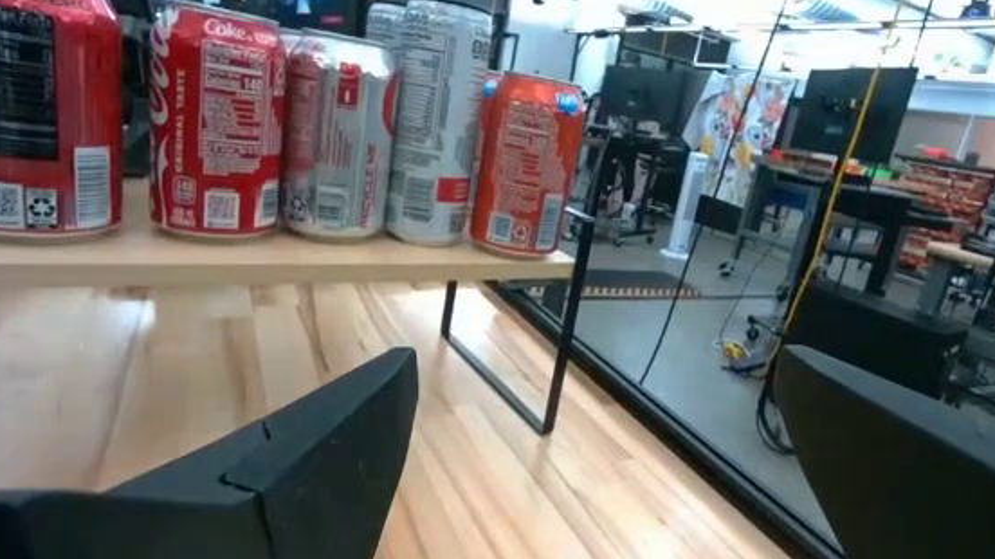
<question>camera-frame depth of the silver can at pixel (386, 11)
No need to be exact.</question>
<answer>About 39 centimeters</answer>
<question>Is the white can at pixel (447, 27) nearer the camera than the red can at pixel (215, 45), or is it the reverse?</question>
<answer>The red can</answer>
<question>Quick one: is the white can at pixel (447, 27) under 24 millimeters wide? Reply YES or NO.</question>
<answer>NO</answer>
